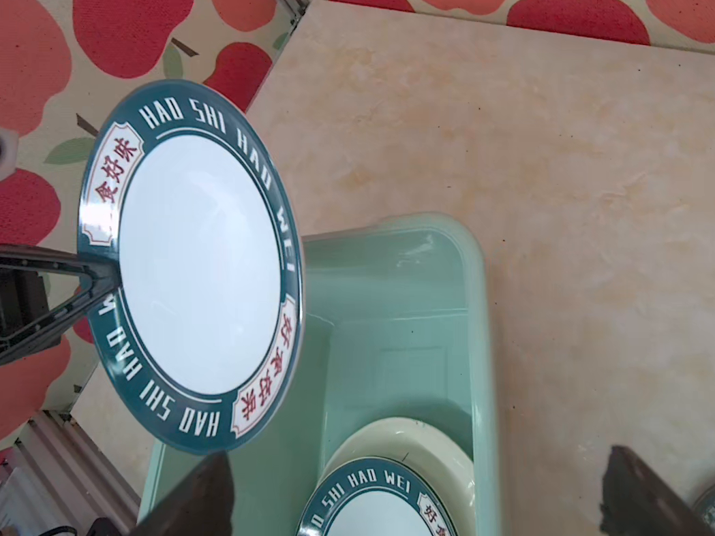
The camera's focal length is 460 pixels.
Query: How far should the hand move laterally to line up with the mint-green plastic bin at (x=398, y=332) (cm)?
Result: About 1.8 centimeters to the left.
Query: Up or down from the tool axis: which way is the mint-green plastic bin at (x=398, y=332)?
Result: Move the gripper down.
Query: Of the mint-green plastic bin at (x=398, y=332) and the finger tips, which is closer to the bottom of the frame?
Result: The finger tips are closer to the bottom edge than the mint-green plastic bin at (x=398, y=332).
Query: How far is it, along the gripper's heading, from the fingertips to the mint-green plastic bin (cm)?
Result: Approx. 34.0 centimeters.
